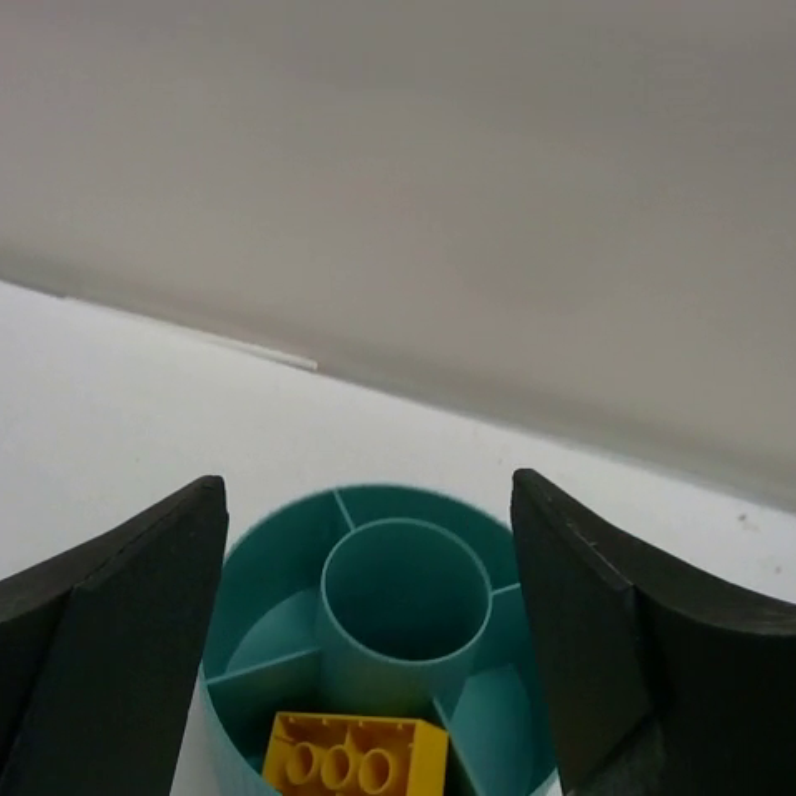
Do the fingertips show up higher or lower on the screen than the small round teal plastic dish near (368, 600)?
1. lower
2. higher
2
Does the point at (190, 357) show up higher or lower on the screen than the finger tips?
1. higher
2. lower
1
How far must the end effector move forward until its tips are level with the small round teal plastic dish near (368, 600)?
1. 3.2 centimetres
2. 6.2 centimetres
1
